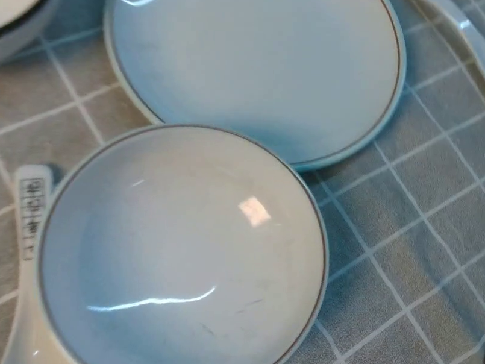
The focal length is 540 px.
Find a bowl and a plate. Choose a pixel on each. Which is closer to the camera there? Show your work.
Bowl: at (180, 277), depth ≈ 28.7 cm
Plate: at (269, 60), depth ≈ 33.8 cm
Comparison: 28.7 < 33.8
Closer: bowl
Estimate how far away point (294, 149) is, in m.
0.32
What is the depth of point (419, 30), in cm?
40.7
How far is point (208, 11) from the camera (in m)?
0.34
